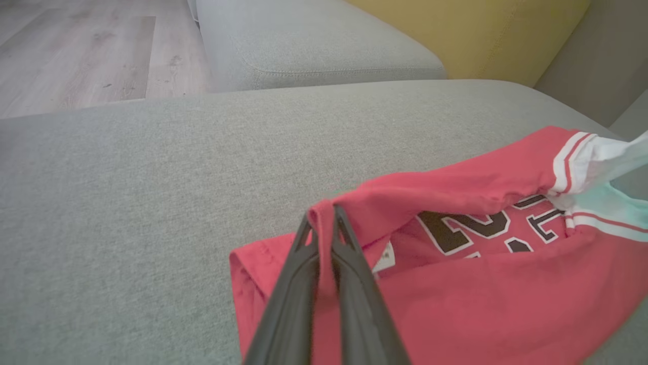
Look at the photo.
what depth is point <135, 49> at
[A] 174.0 cm [B] 86.6 cm [C] 246.6 cm [D] 122.8 cm
[D]
What's the range from the camera to point <363, 139>?
[A] 8.1 cm [B] 14.5 cm [C] 4.6 cm [D] 26.0 cm
[D]
How far does the camera sit from point <80, 324>?
[A] 12.2 cm [B] 19.7 cm
[A]
